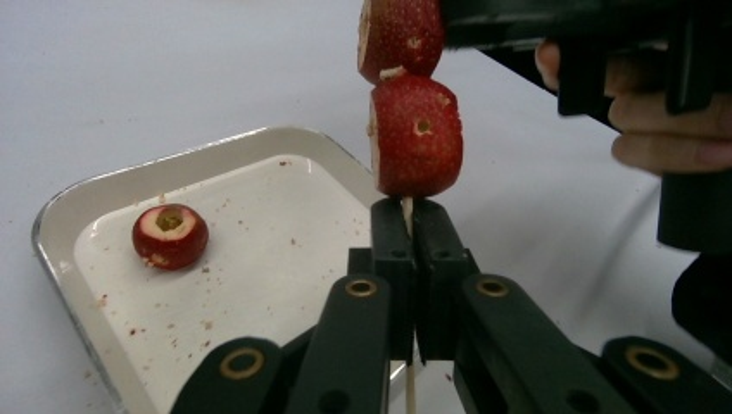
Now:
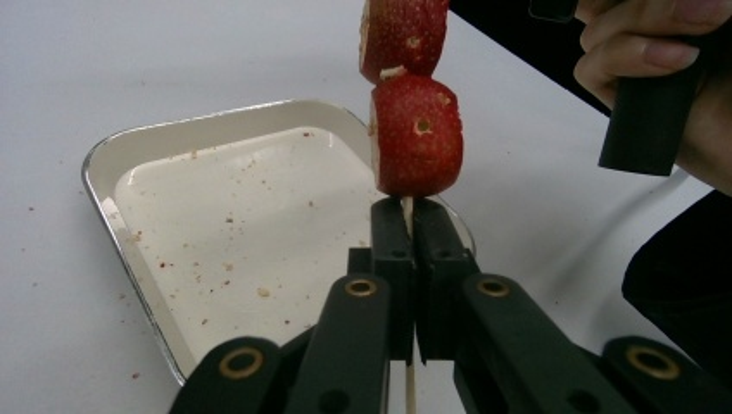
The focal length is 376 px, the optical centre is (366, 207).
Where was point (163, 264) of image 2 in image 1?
[133, 331]
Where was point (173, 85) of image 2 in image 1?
[136, 121]
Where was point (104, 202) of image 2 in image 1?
[61, 266]
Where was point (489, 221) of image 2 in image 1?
[481, 240]
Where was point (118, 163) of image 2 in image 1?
[76, 217]
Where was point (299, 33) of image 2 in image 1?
[268, 53]
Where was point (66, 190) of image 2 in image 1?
[16, 254]
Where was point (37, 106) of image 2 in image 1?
out of view
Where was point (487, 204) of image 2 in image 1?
[478, 221]
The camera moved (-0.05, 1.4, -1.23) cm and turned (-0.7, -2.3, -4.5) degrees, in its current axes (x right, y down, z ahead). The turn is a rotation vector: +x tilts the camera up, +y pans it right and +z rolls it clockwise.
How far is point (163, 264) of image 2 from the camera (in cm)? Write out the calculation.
Same point in image 1: (133, 331)
Lens distortion: small
With the camera's turn undone = (133, 331) rotated by (0.7, 2.3, 4.5) degrees = (146, 306)
Disparity in y = 306 − 264 = 42 px
Pixels from centre = 306 − 207 = 99 px
Depth = (focal length × move down − pixels from centre × move ahead) ÷ disparity = (376 × 1.4 − 99 × (-1.23)) ÷ 42 = (526.4 − (-121.77)) ÷ 42 = 648.17 ÷ 42 = 15.4 cm
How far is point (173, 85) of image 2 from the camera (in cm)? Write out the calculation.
Same point in image 1: (136, 121)
Lens distortion: small
With the camera's turn undone = (136, 121) rotated by (0.7, 2.3, 4.5) degrees = (163, 101)
Disparity in y = 101 − 85 = 16 px
Pixels from centre = 101 − 207 = -106 px
Depth = (focal length × move down − pixels from centre × move ahead) ÷ disparity = (376 × 1.4 − (-106) × (-1.23)) ÷ 16 = (526.4 − 130.38) ÷ 16 = 396.02 ÷ 16 = 24.8 cm
